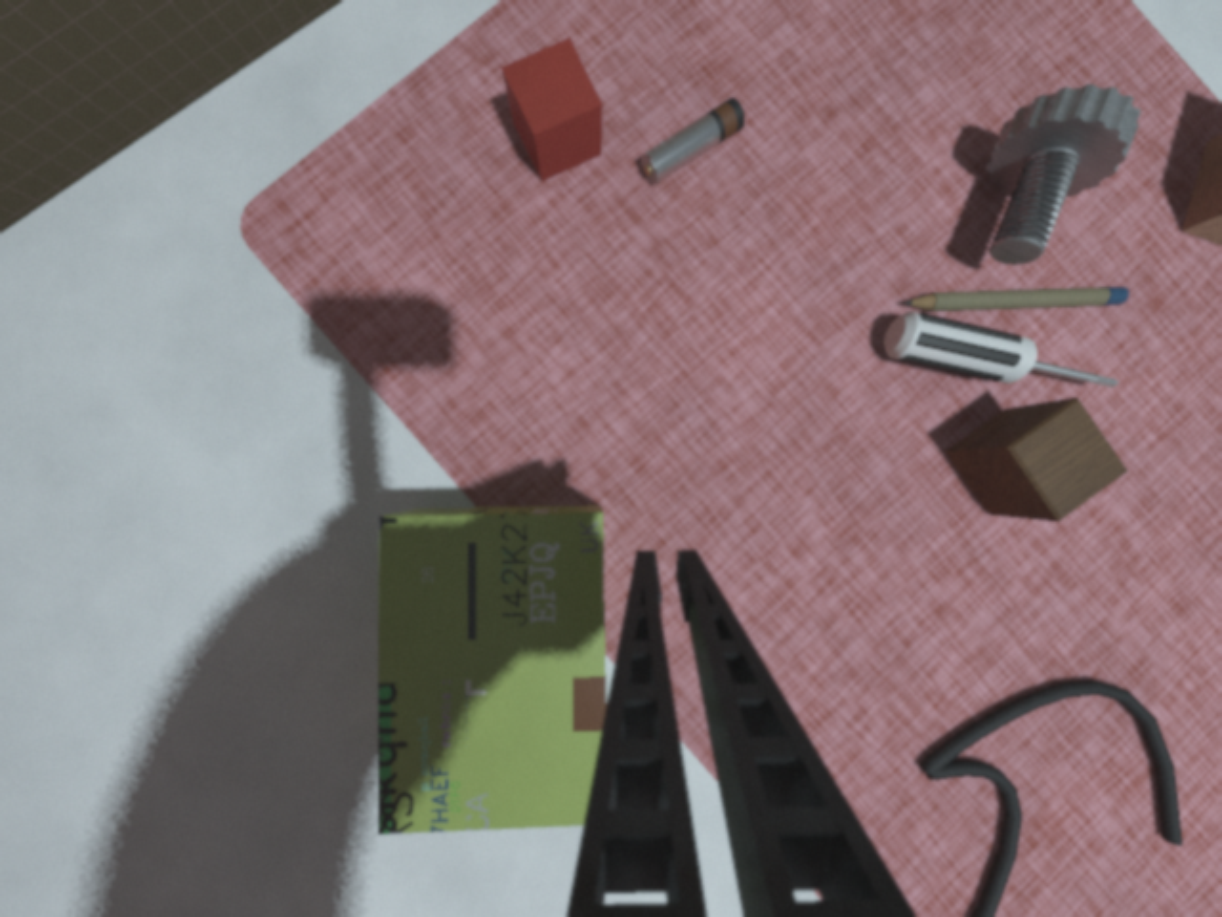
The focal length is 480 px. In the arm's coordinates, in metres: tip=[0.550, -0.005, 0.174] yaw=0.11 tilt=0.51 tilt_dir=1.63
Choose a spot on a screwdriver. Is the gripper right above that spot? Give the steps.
Screwdriver: at (972, 350)
Going straight down, the gripper lands at: (631, 521)
Error right in the picture: about 0.150 m
Error up in the picture: about 0.076 m
Picture right, in the arm's axes = (cos(yaw), sin(yaw)) = (cos(0.11), sin(0.11)) = (0.994, 0.110)
Picture up, in the arm's axes = (-sin(yaw), cos(yaw)) = (-0.110, 0.994)
Move = error right * picture right + error up * picture up = 0.150 * (0.994, 0.110) + 0.076 * (-0.110, 0.994) = (0.141, 0.092) m
Target = tip + move = (0.550, -0.005) + (0.141, 0.092) = (0.691, 0.087) m
Distance to move = sqrt(0.141^2 + 0.092^2) = 0.168 m
Lined up (within 0.02 m)? 0.168 >= 0.02, so no
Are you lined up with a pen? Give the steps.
Pen: at (1022, 298)
Going straight down, the gripper lands at: (631, 521)
Error right in the picture: about 0.187 m
Error up in the picture: about 0.104 m
Picture right, in the arm's axes = (cos(yaw), sin(yaw)) = (cos(0.11), sin(0.11)) = (0.994, 0.110)
Picture up, in the arm's axes = (-sin(yaw), cos(yaw)) = (-0.110, 0.994)
Move = error right * picture right + error up * picture up = 0.187 * (0.994, 0.110) + 0.104 * (-0.110, 0.994) = (0.174, 0.124) m
Target = tip + move = (0.550, -0.005) + (0.174, 0.124) = (0.724, 0.119) m
Distance to move = sqrt(0.174^2 + 0.124^2) = 0.214 m
Lined up (within 0.02 m)? 0.214 >= 0.02, so no
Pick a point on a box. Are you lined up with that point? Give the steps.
Box: at (489, 667)
Going straight down, the gripper lands at: (631, 521)
Error right in the picture: about -0.058 m
Error up in the picture: about -0.050 m
Picture right, in the arm's axes = (cos(yaw), sin(yaw)) = (cos(0.11), sin(0.11)) = (0.994, 0.110)
Picture up, in the arm's axes = (-sin(yaw), cos(yaw)) = (-0.110, 0.994)
Move = error right * picture right + error up * picture up = -0.058 * (0.994, 0.110) + (-0.050) * (-0.110, 0.994) = (-0.052, -0.056) m
Target = tip + move = (0.550, -0.005) + (-0.052, -0.056) = (0.498, -0.061) m
Distance to move = sqrt((-0.052)^2 + (-0.056)^2) = 0.076 m
Lined up (within 0.02 m)? 0.076 >= 0.02, so no
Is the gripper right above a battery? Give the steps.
Battery: at (694, 140)
Going straight down, the gripper lands at: (631, 521)
Error right in the picture: about 0.029 m
Error up in the picture: about 0.175 m
Picture right, in the arm's axes = (cos(yaw), sin(yaw)) = (cos(0.11), sin(0.11)) = (0.994, 0.110)
Picture up, in the arm's axes = (-sin(yaw), cos(yaw)) = (-0.110, 0.994)
Move = error right * picture right + error up * picture up = 0.029 * (0.994, 0.110) + 0.175 * (-0.110, 0.994) = (0.010, 0.177) m
Target = tip + move = (0.550, -0.005) + (0.010, 0.177) = (0.560, 0.172) m
Distance to move = sqrt(0.010^2 + 0.177^2) = 0.177 m
Lined up (within 0.02 m)? 0.177 >= 0.02, so no
